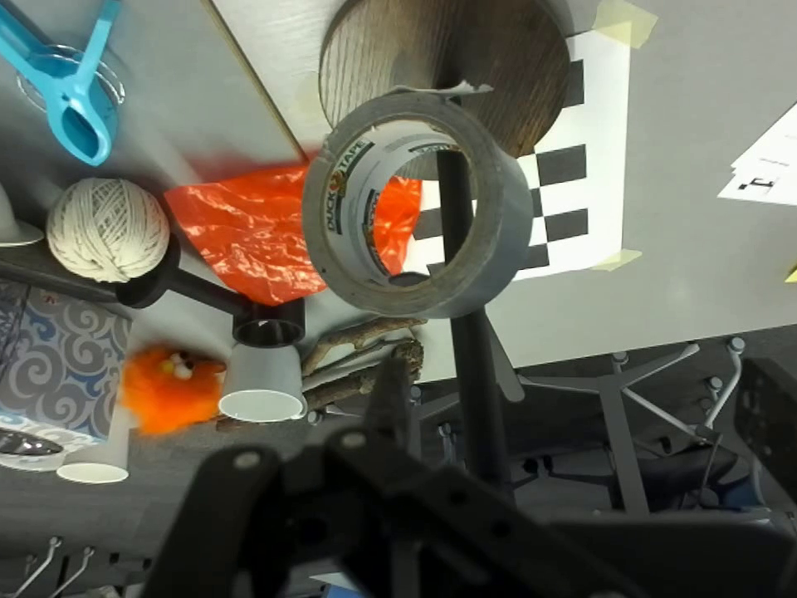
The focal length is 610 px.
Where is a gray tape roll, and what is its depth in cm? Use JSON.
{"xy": [404, 125], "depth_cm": 28.4}
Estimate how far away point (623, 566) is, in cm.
8.6
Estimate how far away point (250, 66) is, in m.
0.406
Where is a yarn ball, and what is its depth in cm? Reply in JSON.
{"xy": [105, 229], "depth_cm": 43.1}
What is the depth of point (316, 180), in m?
0.288
